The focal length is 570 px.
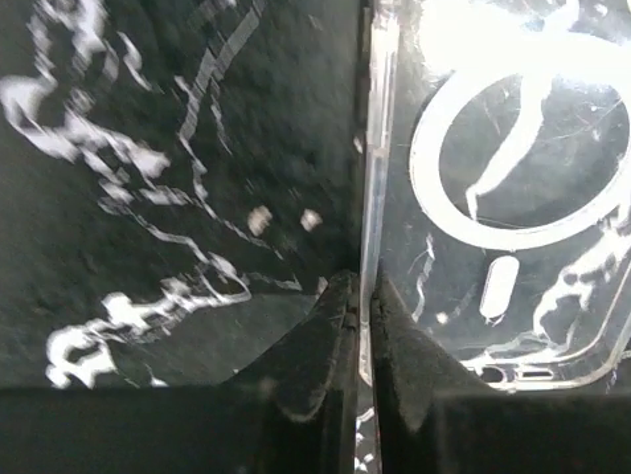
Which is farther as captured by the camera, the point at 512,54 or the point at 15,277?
the point at 15,277

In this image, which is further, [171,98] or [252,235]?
[252,235]

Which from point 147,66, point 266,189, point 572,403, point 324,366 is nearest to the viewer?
point 572,403

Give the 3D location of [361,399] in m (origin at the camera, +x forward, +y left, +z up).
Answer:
(0.091, -0.008, -0.026)

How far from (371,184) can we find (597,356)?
11.0cm

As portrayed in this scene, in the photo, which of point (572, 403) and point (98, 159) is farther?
point (98, 159)

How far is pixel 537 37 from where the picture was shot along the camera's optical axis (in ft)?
0.359

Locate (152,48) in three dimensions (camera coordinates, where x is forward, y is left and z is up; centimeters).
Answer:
(10.6, 2.9, 3.4)

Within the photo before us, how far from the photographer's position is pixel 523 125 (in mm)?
122

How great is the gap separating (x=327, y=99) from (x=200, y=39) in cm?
2.7

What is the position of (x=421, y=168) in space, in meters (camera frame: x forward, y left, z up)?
(0.128, -0.024, 0.015)

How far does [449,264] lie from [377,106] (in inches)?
2.02

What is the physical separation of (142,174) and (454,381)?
78mm

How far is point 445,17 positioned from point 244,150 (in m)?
0.049

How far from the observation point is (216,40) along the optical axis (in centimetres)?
10.6

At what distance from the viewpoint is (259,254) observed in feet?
0.461

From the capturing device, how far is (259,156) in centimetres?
12.3

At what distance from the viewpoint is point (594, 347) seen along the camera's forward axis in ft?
0.589

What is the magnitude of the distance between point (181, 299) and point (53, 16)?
0.237ft

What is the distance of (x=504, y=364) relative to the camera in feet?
0.590

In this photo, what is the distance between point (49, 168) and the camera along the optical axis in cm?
12.1

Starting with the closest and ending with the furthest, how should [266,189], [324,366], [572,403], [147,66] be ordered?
[572,403] → [324,366] → [147,66] → [266,189]

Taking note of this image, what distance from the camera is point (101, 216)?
5.10 inches
